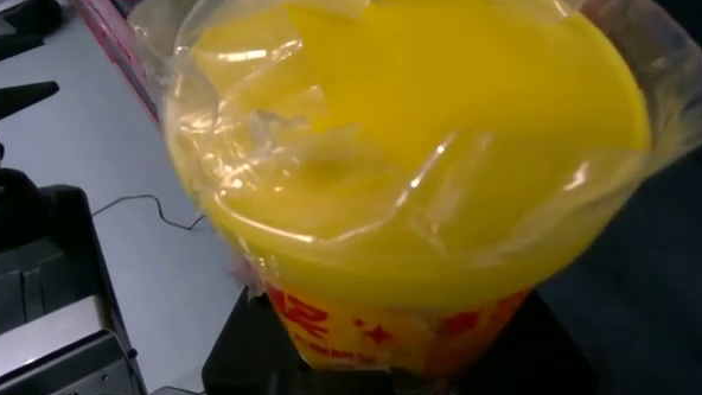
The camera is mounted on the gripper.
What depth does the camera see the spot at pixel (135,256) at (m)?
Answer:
The range from the camera to the spot at pixel (135,256) is 1.38 meters.
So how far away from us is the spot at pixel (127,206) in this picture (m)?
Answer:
The photo places the spot at pixel (127,206) at a depth of 1.50 meters.
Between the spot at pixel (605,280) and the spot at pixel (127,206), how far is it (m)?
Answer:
The spot at pixel (127,206) and the spot at pixel (605,280) sit about 1.60 meters from each other.
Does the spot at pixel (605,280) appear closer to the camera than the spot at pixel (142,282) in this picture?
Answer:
yes
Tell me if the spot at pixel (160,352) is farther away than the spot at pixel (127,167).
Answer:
no
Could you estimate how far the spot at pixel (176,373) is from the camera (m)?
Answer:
The camera is separated from the spot at pixel (176,373) by 1.13 meters.
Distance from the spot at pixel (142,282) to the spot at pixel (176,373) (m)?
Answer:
The distance separating the spot at pixel (176,373) and the spot at pixel (142,282) is roughly 0.35 meters.
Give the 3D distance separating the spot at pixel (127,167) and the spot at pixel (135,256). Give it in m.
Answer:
From the spot at pixel (127,167) to the spot at pixel (135,256) it is 0.40 meters.
